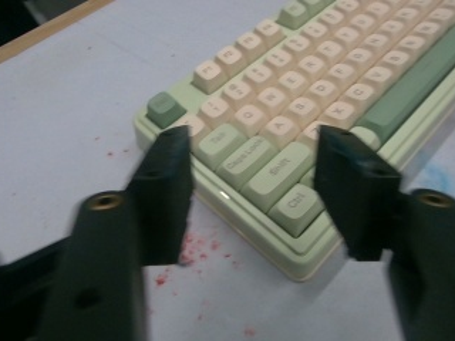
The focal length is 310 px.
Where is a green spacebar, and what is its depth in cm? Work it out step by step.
Position in the image: (391, 110)
Edge pixels: (411, 67), (433, 88)
Apparent size = √((433 − 411)² + (88 − 67)²) = 30 px
Physical size ≈ 1.7 cm
Distance = focal length × physical size ÷ apparent size = 310 × 1.7 ÷ 30 = 17.6 cm
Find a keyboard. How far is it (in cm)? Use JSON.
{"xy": [364, 67], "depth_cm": 19.0}
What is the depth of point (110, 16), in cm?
36.2
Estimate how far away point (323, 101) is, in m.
0.18
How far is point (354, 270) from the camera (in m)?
0.15
